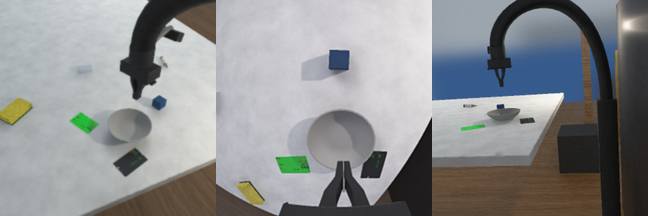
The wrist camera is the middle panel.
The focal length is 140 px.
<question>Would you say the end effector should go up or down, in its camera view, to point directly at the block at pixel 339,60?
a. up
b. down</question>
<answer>a. up</answer>
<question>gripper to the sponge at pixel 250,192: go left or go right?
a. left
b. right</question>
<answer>a. left</answer>
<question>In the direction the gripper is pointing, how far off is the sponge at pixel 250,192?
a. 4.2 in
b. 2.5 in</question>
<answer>a. 4.2 in</answer>
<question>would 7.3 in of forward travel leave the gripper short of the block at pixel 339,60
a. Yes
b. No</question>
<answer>b. No</answer>
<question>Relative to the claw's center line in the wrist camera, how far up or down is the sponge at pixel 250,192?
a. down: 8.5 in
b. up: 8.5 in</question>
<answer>a. down: 8.5 in</answer>
